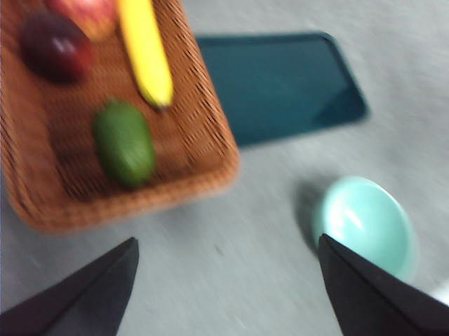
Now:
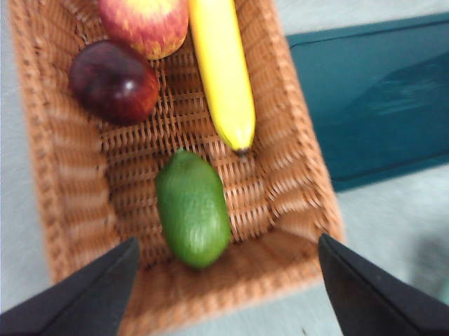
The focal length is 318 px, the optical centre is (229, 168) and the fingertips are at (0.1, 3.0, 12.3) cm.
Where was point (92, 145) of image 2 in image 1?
[37, 102]
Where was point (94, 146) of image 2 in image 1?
[39, 103]
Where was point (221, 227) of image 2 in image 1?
[148, 153]
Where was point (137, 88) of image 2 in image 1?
[77, 49]
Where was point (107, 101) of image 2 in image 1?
[51, 55]
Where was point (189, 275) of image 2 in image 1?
[124, 191]
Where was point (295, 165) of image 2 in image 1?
[203, 115]
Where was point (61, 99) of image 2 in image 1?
[12, 58]
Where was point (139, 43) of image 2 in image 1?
[80, 19]
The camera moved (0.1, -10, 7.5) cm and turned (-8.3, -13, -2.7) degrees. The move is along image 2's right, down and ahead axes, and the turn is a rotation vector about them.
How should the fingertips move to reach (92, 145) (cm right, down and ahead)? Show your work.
Match in image 1: (37, 102)
Lens distortion: small
Corrected for the turn = (37, 102) rotated by (8.3, 13, 2.7) degrees = (123, 54)
Disparity in y = 54 - 145 = -91 px
Pixels from centre = 54 - 168 = -114 px
Depth = (focal length * move down - pixels from centre * move ahead) / disparity = (318 * (-10) - (-114) * 7.5) / (-91) = (-3180 - (-855)) / (-91) = -2325 / (-91) = 25.5 cm
Right of the camera = (x - centre x) * depth / focal length = (92 - 229) * 25.5 / 318 = -11.0 cm
Down from the camera = (y - centre y) * depth / focal length = (145 - 168) * 25.5 / 318 = -1.8 cm
From the fingertips = (right, down, depth) - fingertips = (-11.0, -1.8, 25.5) - (0.1, 3.0, 12.3) = (-11.1, -4.8, 13.2) cm
Would the fingertips close on that exact spot? no
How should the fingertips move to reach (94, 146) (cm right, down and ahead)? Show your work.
Match in image 1: (39, 103)
Lens distortion: small
Corrected for the turn = (39, 103) rotated by (8.3, 13, 2.7) degrees = (125, 55)
Disparity in y = 55 - 146 = -91 px
Pixels from centre = 55 - 168 = -113 px
Depth = (focal length * move down - pixels from centre * move ahead) / disparity = (318 * (-10) - (-113) * 7.5) / (-91) = (-3180 - (-847.5)) / (-91) = -2332.5 / (-91) = 25.6 cm
Right of the camera = (x - centre x) * depth / focal length = (94 - 229) * 25.6 / 318 = -10.9 cm
Down from the camera = (y - centre y) * depth / focal length = (146 - 168) * 25.6 / 318 = -1.8 cm
From the fingertips = (right, down, depth) - fingertips = (-10.9, -1.8, 25.6) - (0.1, 3.0, 12.3) = (-11.0, -4.8, 13.3) cm
Would the fingertips close on that exact spot? no
